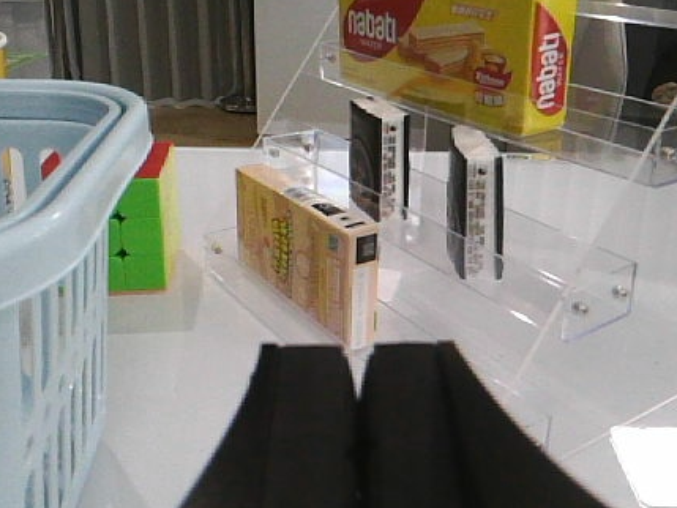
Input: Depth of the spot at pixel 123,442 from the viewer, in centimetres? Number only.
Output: 43.5
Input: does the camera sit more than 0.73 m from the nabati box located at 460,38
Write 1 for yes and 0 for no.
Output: 0
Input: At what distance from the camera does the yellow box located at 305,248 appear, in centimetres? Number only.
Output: 52.2
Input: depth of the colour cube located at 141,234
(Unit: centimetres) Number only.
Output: 56.3
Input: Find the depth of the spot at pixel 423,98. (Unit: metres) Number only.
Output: 0.526
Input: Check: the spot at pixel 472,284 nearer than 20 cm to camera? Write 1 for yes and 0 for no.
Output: 0
